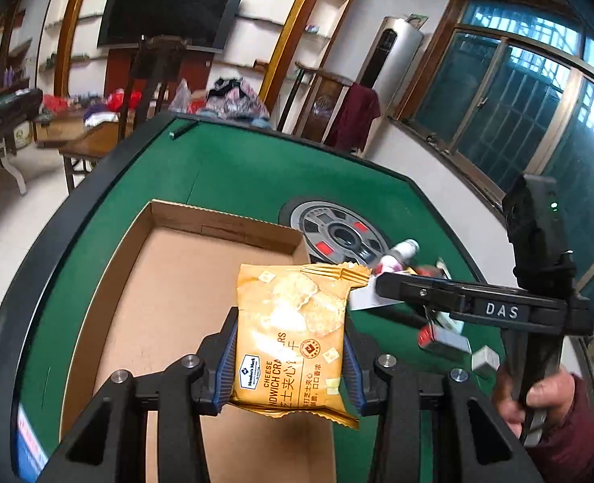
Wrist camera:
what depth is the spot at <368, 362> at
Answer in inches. 3.1in.
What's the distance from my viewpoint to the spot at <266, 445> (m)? 0.149m.
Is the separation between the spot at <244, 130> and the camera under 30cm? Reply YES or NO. NO.
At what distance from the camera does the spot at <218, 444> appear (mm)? 137mm.
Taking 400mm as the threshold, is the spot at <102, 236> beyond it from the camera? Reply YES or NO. NO.
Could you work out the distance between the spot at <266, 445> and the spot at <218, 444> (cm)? 3.9cm.
